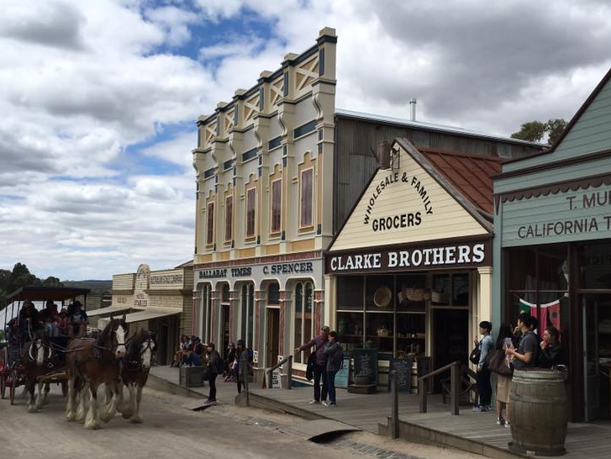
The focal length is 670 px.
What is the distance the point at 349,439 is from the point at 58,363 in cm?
738

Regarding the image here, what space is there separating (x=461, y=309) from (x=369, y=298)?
3072 mm

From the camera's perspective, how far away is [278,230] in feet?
72.0

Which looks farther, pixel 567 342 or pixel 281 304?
pixel 281 304

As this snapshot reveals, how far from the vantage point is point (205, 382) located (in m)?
21.6

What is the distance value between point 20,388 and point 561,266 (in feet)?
59.7

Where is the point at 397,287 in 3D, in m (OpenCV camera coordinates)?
(2.36, 1.51, 17.21)

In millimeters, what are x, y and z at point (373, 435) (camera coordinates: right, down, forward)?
(1165, 3534, 11342)

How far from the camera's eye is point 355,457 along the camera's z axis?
32.8 feet

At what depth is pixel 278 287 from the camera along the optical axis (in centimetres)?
2226

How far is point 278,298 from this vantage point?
73.2 feet

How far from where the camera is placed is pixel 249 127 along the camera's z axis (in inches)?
967

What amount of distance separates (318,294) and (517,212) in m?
7.84

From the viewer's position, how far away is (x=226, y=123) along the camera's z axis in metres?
26.8

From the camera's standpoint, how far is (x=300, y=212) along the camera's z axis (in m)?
20.5

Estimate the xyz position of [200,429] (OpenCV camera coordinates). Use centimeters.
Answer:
(-197, 377, 1253)

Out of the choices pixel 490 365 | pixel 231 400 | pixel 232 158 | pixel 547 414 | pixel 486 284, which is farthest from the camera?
pixel 232 158

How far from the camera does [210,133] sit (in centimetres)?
2835

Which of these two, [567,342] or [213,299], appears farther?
[213,299]

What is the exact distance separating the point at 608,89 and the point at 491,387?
573 centimetres

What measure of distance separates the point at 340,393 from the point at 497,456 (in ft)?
24.4

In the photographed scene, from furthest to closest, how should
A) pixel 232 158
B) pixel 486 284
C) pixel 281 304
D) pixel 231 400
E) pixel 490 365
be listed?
pixel 232 158 → pixel 281 304 → pixel 231 400 → pixel 486 284 → pixel 490 365

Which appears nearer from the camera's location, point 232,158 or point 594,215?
point 594,215
